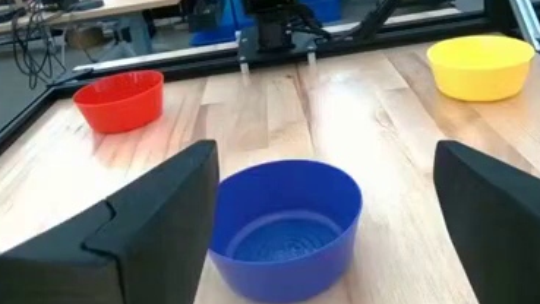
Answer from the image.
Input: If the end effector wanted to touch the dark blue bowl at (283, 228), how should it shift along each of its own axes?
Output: 1.4 centimetres left / 18.2 centimetres down / 21.9 centimetres forward
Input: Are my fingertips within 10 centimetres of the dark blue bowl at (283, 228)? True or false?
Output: False
